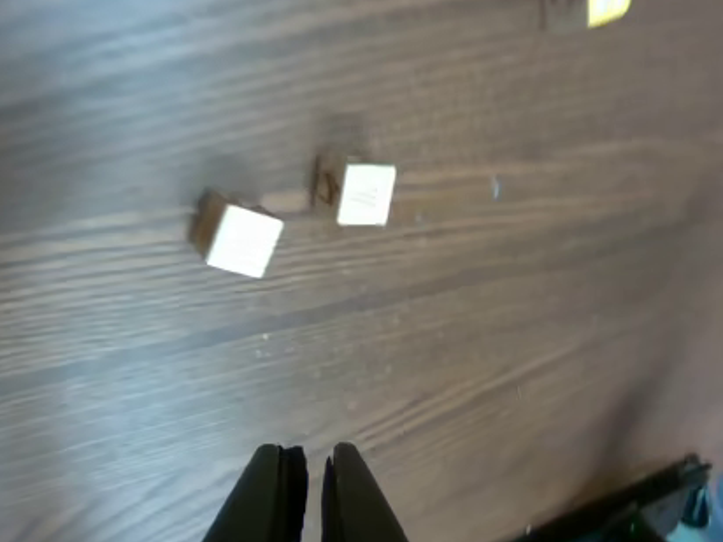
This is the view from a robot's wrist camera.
Relative to the camera, the pale wooden alphabet cube seen at column 241, row 239 sits at a depth of two hundred sixty millimetres.
The point at column 601, row 14 and the pale wooden alphabet cube seen at column 241, row 239 are two hundred thirty-four millimetres apart.
Of the point at column 250, row 427 and the point at column 86, row 418, the more remote from the camera is the point at column 250, row 427.
Along the camera's viewing axis, the point at column 200, row 513 is three hundred forty-six millimetres out.
The point at column 525, row 535 appears at a camera distance of five hundred fifty-six millimetres.
The direct distance between the point at column 525, row 535 and the point at column 200, row 513 works out to three hundred forty-three millimetres.
